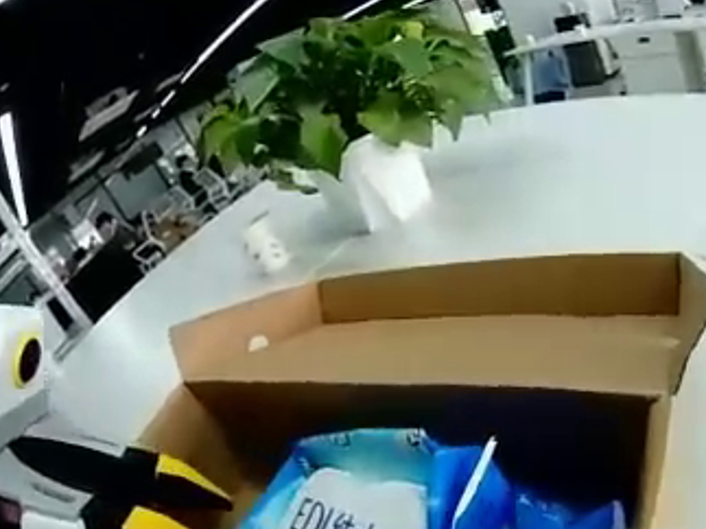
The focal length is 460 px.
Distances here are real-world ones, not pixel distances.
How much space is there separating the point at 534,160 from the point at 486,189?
0.333 feet

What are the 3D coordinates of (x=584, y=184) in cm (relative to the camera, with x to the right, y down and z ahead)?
(25.7, -10.5, 48.3)

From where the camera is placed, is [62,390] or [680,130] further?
[62,390]

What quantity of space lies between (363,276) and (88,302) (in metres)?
2.315

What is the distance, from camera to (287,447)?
269mm

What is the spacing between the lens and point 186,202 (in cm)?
547.7

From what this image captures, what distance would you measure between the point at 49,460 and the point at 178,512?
0.296 ft

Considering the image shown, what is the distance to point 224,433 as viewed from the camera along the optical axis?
1.005 feet

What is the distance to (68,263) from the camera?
5396 millimetres

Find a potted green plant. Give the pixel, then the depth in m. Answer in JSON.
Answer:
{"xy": [357, 92], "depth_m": 0.520}

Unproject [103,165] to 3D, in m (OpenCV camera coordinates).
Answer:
(-3.355, -1.545, 5.566)

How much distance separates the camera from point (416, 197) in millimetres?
634

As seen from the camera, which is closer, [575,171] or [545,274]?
[545,274]

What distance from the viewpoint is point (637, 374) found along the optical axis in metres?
0.134

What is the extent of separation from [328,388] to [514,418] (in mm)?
88

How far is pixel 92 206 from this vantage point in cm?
553.1

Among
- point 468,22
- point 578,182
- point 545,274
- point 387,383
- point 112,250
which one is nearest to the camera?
point 387,383

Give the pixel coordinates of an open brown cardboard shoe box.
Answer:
(455, 344)

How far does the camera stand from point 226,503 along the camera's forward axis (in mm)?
230
